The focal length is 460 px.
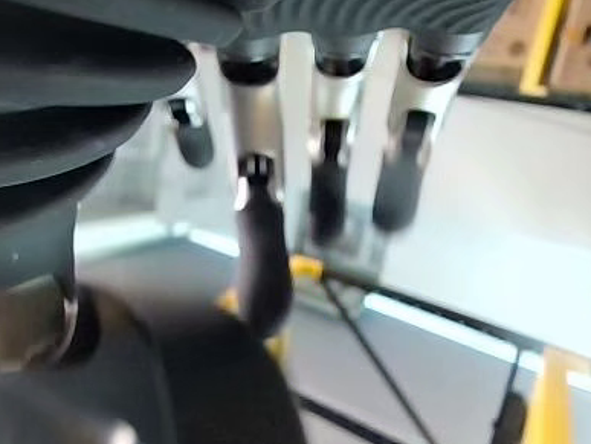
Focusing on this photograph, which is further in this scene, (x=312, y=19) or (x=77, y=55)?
(x=312, y=19)

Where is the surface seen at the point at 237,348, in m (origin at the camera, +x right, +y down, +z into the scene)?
(-0.011, 0.024, 0.088)

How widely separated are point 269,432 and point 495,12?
99 millimetres

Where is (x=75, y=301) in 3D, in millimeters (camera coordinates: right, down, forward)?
(-44, 16, 90)

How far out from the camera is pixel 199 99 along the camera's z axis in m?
0.175

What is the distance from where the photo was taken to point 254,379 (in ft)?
0.281

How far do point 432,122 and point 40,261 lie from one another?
117 millimetres

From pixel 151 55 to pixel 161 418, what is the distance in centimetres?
6.0

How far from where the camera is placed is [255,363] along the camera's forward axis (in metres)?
0.087

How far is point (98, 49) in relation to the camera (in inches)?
2.34

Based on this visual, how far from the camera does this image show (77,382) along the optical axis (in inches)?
3.48

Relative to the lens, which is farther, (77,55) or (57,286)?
(57,286)

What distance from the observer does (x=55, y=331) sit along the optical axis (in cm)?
8.8

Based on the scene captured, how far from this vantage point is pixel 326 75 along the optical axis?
0.456 feet

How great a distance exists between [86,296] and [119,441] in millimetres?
28

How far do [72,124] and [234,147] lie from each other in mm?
81

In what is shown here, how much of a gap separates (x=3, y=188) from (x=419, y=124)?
0.113m

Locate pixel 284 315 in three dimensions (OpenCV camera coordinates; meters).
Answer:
(-0.002, 0.020, 0.101)

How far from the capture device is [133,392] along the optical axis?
8.3 cm

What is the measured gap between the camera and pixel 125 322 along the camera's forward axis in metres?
0.087
